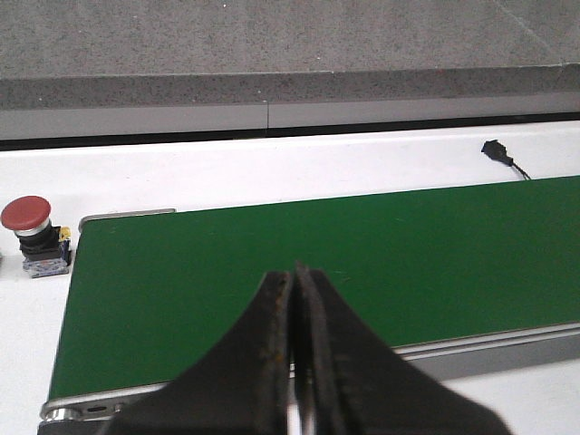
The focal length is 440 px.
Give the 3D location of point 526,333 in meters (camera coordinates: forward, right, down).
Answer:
(0.323, 0.170, 0.098)

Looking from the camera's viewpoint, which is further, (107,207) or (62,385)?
(107,207)

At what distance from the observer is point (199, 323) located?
31.6cm

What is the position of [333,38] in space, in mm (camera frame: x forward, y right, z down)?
(581, 56, -207)

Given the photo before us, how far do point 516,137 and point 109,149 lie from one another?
0.534 meters

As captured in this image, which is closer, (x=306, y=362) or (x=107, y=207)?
(x=306, y=362)

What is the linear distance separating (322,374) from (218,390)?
1.8 centimetres

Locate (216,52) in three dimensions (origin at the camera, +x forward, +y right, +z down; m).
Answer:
(0.539, -0.090, -0.176)

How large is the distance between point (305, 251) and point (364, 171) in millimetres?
209

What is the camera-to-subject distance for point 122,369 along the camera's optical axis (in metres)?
0.290

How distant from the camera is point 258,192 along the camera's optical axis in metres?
0.509

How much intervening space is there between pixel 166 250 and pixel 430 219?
231 mm

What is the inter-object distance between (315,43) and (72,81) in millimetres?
289

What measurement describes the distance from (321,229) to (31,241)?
0.816ft

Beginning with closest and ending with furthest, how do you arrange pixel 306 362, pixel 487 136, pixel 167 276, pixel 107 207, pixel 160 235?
pixel 306 362 < pixel 167 276 < pixel 160 235 < pixel 107 207 < pixel 487 136

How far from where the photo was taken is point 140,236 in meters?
0.370

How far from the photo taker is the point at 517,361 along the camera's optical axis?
1.178ft

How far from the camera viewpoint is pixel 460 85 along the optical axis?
564 millimetres

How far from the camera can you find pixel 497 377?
1.201ft

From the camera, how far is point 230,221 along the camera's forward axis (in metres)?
0.386

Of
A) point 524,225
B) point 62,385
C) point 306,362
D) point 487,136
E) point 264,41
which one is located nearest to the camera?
point 306,362

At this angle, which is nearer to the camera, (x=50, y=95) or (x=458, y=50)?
(x=50, y=95)

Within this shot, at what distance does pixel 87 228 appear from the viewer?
0.372 m
